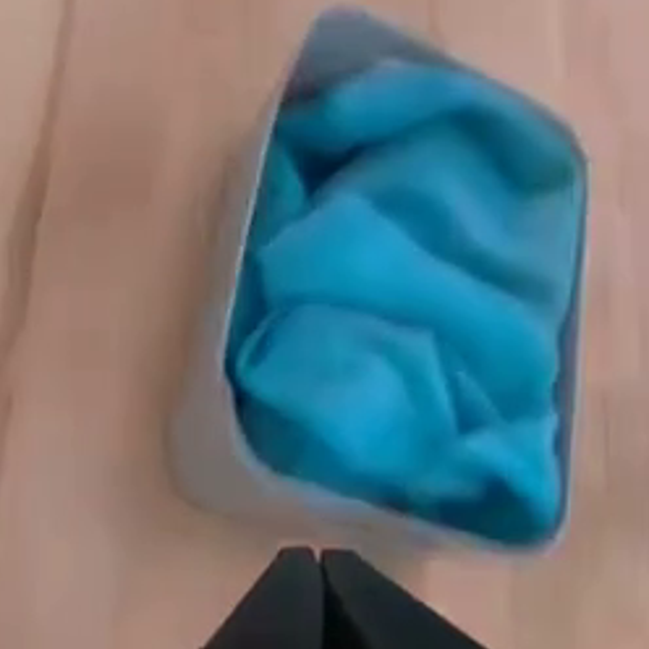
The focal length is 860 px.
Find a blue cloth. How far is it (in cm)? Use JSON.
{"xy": [420, 213], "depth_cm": 33.0}
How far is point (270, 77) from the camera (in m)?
0.401
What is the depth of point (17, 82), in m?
0.347
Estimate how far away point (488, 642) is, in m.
0.383
